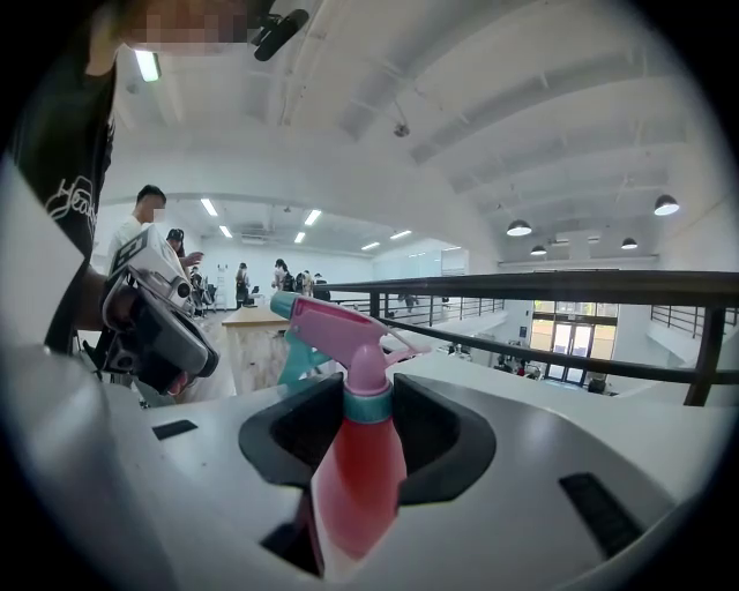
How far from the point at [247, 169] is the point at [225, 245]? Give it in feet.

17.4ft

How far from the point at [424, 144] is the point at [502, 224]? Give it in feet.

13.8ft

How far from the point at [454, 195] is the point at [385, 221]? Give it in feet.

8.0ft

